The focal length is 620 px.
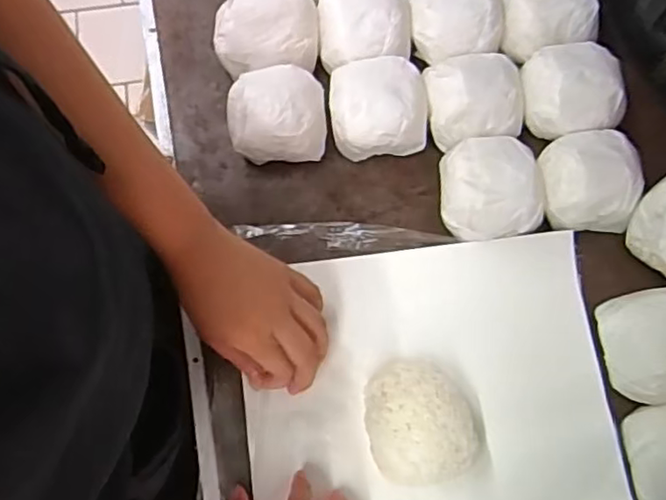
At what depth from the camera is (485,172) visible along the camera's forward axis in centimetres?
48.6

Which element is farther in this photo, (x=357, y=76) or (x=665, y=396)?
(x=357, y=76)

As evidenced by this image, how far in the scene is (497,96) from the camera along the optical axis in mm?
499

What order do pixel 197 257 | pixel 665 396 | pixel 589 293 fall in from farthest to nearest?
pixel 589 293, pixel 665 396, pixel 197 257

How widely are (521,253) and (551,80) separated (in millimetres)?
144

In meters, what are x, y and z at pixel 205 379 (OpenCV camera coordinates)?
(-0.099, 0.100, 0.484)

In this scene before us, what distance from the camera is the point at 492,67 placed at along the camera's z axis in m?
0.52

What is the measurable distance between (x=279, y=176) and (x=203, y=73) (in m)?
0.12

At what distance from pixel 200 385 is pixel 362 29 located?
31.5cm

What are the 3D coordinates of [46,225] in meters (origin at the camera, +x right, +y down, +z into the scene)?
(-0.092, -0.008, 0.201)

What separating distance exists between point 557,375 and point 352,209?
20.9 cm

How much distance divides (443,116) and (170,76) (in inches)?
9.56

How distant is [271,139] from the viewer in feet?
1.62

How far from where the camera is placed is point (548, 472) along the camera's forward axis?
18.19 inches

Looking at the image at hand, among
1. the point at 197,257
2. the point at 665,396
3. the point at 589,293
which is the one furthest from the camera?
the point at 589,293

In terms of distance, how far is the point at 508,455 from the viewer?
46.8cm

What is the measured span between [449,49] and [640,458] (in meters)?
0.35

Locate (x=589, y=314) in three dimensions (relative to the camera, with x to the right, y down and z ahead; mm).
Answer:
(204, 51, 497)

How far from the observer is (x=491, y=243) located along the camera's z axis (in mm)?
503

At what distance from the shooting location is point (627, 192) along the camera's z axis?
48.5 centimetres

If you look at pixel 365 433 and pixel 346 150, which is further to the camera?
pixel 346 150

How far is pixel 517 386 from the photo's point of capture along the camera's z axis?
48.7cm
